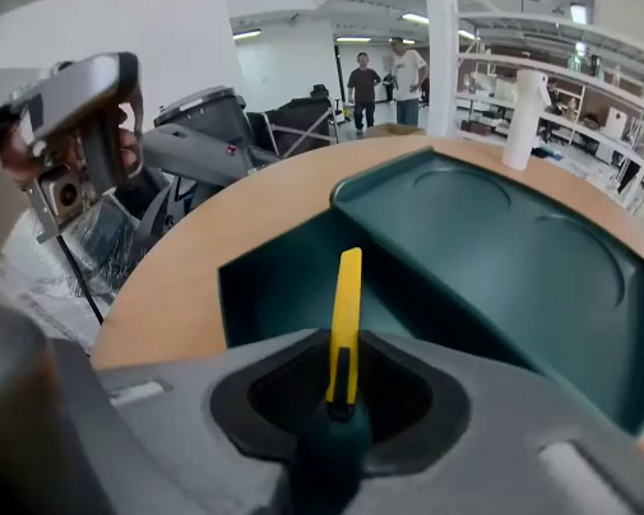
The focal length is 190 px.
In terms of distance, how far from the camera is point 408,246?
9.7 centimetres

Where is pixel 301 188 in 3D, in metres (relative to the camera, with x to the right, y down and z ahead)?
(-0.038, -0.121, 0.324)

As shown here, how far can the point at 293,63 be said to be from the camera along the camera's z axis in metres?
2.77

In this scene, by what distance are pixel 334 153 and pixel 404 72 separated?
2.60 meters

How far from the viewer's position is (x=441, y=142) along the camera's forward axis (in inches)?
14.90

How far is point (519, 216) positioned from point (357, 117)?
3.19 meters

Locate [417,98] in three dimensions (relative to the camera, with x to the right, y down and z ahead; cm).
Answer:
(127.0, -214.8, 189.0)

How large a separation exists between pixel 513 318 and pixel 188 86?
1.92 metres

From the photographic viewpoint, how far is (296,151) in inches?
45.15

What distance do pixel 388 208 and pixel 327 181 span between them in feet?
0.74

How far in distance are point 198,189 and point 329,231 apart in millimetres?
611

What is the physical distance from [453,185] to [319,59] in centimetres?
493.3

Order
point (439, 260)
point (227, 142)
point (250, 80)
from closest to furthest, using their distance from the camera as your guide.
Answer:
point (439, 260) → point (227, 142) → point (250, 80)

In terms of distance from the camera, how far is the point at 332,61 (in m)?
2.95

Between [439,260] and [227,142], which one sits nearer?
[439,260]

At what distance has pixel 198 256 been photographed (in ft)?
0.80

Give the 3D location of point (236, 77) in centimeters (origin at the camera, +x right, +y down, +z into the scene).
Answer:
(-79.4, -150.6, 118.3)

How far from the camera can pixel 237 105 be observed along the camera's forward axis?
876 millimetres

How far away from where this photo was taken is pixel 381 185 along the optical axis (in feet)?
0.48

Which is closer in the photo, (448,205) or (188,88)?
(448,205)

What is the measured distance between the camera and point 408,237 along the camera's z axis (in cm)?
10.1

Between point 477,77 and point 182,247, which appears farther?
point 477,77

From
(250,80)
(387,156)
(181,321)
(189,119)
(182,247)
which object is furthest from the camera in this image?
(250,80)
